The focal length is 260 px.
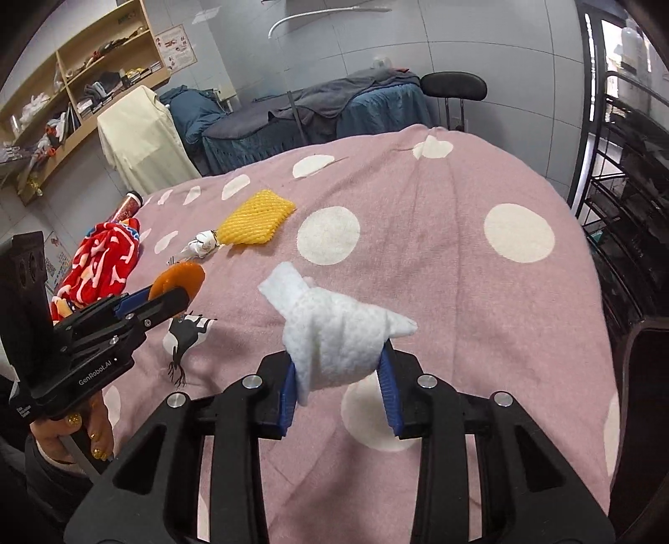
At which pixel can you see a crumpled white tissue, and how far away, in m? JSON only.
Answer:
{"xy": [335, 335], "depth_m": 0.099}

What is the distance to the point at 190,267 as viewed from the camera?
0.535 ft

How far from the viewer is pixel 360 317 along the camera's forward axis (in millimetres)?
102

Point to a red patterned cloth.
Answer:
[102, 262]

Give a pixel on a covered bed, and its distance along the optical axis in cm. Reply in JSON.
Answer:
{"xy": [317, 108], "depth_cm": 74.8}

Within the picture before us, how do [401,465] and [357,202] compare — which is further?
[357,202]

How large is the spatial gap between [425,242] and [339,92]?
807 millimetres

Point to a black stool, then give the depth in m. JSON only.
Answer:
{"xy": [453, 90], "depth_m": 0.828}

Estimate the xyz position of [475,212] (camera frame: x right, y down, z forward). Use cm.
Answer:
(12.7, -5.5, 21.3)

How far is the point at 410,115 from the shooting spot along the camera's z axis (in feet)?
2.95

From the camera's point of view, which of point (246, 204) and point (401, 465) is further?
point (246, 204)

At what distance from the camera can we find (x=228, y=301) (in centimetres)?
24.5

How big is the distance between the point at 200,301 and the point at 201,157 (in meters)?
2.08

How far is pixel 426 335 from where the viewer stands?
7.27 inches

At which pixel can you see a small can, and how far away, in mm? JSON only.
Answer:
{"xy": [128, 202], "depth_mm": 694}

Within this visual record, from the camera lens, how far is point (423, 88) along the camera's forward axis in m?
0.92

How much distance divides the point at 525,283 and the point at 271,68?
7.740 ft

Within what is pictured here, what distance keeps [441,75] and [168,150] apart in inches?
59.82

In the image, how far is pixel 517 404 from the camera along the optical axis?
0.197ft

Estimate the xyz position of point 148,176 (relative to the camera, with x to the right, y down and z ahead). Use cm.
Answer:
(-113.6, -55.8, 114.5)

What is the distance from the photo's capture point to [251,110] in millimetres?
1499

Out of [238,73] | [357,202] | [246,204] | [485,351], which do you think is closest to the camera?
[485,351]
